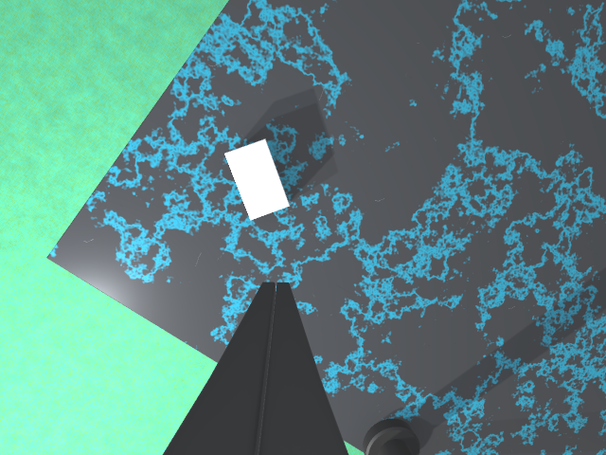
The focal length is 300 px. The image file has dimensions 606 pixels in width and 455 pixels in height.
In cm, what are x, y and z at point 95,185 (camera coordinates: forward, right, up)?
(124.4, -85.9, 17.4)

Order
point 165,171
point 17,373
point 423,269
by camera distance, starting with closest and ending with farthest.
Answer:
1. point 165,171
2. point 423,269
3. point 17,373

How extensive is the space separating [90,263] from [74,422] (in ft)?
4.941

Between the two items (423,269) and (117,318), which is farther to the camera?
(117,318)

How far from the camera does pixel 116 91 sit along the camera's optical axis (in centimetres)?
120.0

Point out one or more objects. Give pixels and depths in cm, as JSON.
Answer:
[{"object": "box", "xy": [257, 179], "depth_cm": 36.8}]

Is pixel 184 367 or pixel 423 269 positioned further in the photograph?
pixel 184 367

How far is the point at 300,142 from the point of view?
16.15 inches

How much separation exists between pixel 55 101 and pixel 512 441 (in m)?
1.725

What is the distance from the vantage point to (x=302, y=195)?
421 millimetres

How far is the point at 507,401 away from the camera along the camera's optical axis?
0.509 m

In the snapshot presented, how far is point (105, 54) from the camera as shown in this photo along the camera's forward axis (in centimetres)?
117.7

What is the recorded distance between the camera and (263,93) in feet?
1.299

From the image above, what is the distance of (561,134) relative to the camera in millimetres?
447

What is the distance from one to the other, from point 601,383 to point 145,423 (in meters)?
1.684

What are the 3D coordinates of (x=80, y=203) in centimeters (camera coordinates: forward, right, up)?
(124.9, -92.2, 10.0)

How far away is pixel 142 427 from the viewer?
1425mm

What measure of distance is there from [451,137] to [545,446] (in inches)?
22.36
